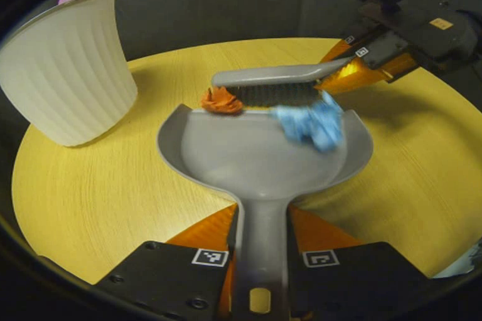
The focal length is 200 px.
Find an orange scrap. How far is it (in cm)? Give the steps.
Pixel: (218, 101)
Edges: (201, 99), (241, 101)
Apparent size = √((241 - 201)² + (101 - 99)²) = 40 px
Physical size ≈ 4.8 cm
Depth = focal length × physical size / apparent size = 200 × 4.8 / 40 = 24.0 cm
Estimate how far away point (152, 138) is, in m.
0.214
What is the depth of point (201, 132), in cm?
21.6
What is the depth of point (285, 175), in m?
0.182
